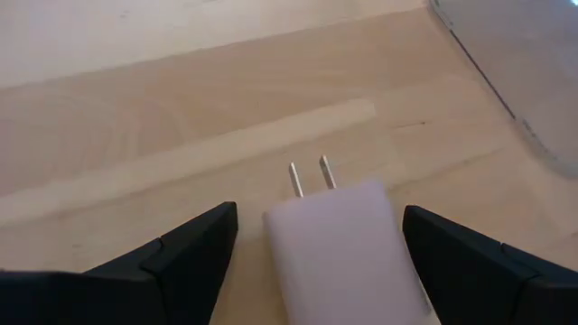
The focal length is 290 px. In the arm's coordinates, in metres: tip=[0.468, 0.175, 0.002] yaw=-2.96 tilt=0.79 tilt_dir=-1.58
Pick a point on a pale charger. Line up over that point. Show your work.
Pale charger: pixel (348, 248)
Going straight down, the gripper lands at: (318, 216)
Offset right in the image ≈ 0.001 m
Offset up in the image ≈ -0.014 m
Image right, in the arm's axes = (cos(yaw), sin(yaw)) = (cos(-2.96), sin(-2.96)) = (-0.984, -0.181)
Image up, in the arm's axes = (-sin(yaw), cos(yaw)) = (0.181, -0.984)
Move = offset right × image right + offset up × image up = 0.001 × (-0.984, -0.181) + (-0.014) × (0.181, -0.984) = (-0.004, 0.014) m
Goal = tip + move = (0.468, 0.175) + (-0.004, 0.014) = (0.464, 0.189) m
Length of the move = √((-0.004)² + 0.014²) = 0.015 m
Lined up before moving (within 0.02 m)? 0.015 < 0.02, so yes
